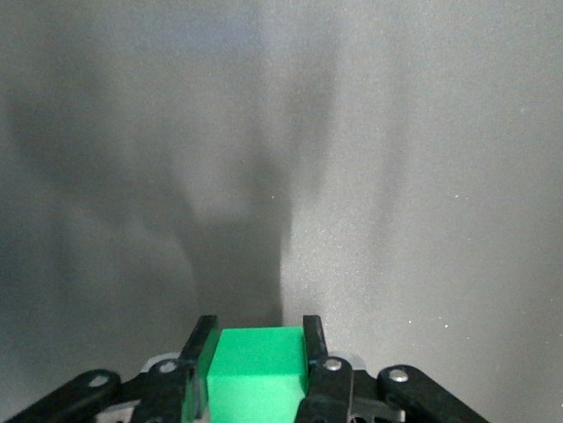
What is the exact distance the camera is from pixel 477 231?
0.197m

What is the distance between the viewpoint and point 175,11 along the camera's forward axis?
153 mm

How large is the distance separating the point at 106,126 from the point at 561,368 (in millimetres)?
296

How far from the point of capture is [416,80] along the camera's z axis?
168 mm

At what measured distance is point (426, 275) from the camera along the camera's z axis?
0.670 feet

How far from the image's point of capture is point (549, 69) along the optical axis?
6.67 inches

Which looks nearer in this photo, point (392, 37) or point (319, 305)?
point (392, 37)

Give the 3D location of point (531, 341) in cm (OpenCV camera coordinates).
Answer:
(15.1, 7.9, 22.5)

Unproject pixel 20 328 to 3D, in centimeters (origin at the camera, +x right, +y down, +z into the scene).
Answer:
(-13.9, 6.3, 20.1)

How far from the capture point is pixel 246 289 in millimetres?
201

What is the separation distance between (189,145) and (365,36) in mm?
91

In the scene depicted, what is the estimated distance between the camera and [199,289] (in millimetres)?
199

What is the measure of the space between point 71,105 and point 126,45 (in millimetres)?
36

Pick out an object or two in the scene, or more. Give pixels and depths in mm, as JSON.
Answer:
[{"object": "green cube", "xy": [252, 382], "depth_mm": 126}]

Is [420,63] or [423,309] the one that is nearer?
[420,63]

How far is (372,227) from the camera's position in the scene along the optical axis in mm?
192

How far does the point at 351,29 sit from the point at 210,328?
0.136m

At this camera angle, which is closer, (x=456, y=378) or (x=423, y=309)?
(x=423, y=309)
